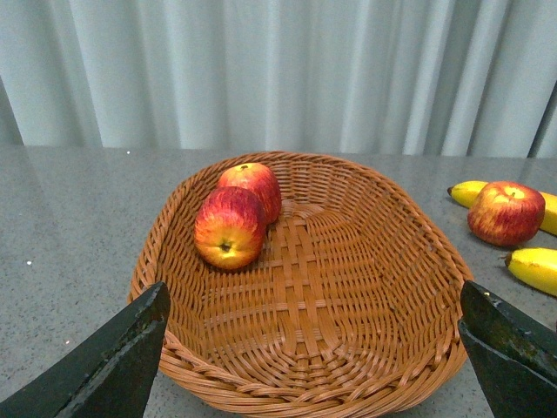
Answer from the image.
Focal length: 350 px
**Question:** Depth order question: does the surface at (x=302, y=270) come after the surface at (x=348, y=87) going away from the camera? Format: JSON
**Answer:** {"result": false}

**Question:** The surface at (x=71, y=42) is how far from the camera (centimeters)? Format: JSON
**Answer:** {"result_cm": 58.7}

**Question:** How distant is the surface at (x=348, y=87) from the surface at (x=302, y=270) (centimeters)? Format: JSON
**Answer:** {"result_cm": 39.7}

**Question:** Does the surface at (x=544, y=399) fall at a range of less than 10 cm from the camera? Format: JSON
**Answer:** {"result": true}

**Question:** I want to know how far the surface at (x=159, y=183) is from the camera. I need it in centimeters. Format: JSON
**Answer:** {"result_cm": 52.2}

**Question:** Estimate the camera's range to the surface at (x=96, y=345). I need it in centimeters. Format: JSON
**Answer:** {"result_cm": 7.2}

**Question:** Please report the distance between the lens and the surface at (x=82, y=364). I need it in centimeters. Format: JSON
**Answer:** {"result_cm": 6.7}

